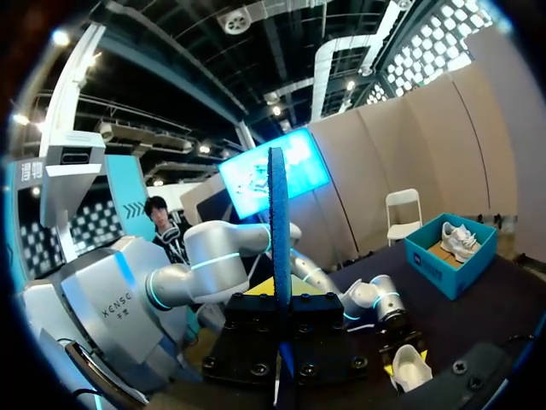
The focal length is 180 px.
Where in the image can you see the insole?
[276, 248]

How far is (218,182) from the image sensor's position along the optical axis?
8.007ft

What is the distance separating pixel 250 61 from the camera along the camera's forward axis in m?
3.217

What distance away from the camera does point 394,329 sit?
0.350m

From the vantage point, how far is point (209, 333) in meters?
1.846

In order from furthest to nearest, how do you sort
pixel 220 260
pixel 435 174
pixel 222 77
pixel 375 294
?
pixel 222 77, pixel 435 174, pixel 375 294, pixel 220 260

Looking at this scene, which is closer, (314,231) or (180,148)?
(314,231)

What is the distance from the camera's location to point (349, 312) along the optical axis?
47.9 cm

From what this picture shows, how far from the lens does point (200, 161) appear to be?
224.61 inches

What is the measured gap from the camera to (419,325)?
1.211 ft

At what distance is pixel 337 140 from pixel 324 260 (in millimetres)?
1513

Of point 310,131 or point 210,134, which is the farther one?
point 210,134

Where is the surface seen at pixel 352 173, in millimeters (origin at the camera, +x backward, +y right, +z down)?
(-1968, 787, -422)

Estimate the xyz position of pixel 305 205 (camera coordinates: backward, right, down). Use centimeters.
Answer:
(-215.0, 24.7, -5.5)

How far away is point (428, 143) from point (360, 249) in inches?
68.01

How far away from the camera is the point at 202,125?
4553 millimetres

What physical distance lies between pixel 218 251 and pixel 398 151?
225.6cm

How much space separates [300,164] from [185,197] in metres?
1.989
